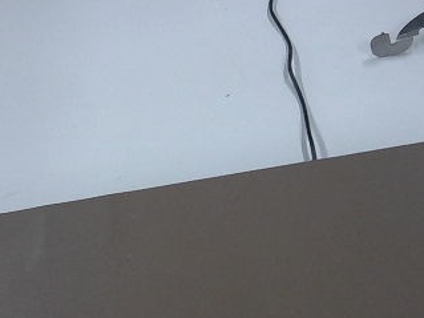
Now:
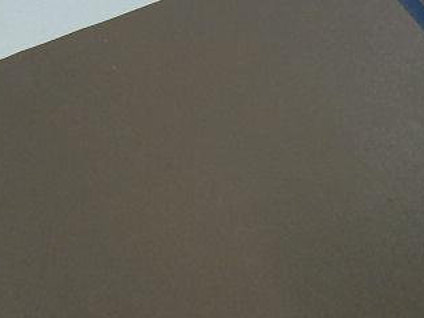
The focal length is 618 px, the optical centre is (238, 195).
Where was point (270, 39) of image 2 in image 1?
[310, 267]
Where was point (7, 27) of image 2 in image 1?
[89, 123]
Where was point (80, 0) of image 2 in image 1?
[168, 109]
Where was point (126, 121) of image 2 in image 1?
out of view
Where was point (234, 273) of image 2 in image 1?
out of view
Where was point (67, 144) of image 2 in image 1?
out of view
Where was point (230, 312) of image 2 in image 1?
out of view
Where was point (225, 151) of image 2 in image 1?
out of view
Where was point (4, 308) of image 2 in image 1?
out of view
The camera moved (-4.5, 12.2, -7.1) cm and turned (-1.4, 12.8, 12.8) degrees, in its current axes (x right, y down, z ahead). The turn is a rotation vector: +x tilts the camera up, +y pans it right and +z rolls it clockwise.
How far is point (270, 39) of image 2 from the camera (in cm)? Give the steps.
Match in image 1: (310, 267)
Lens distortion: small
Corrected for the turn = (310, 267) rotated by (1.4, -12.8, -12.8) degrees = (185, 249)
Shift in y = 249 - 39 = 210 px
Pixels from centre = 249 - 195 = 54 px
Depth = (focal length * move down - pixels from centre * move ahead) / shift = (618 * 12.2 - 54 * (-7.1)) / 210 = (7539.6 - (-383.4)) / 210 = 7923 / 210 = 37.7 cm
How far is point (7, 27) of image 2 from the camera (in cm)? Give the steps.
Match in image 1: (89, 123)
Lens distortion: small
Corrected for the turn = (89, 123) rotated by (1.4, -12.8, -12.8) degrees = (-83, 155)
Shift in y = 155 - 27 = 128 px
Pixels from centre = 155 - 195 = -40 px
Depth = (focal length * move down - pixels from centre * move ahead) / shift = (618 * 12.2 - (-40) * (-7.1)) / 128 = (7539.6 - 284) / 128 = 7255.6 / 128 = 56.7 cm
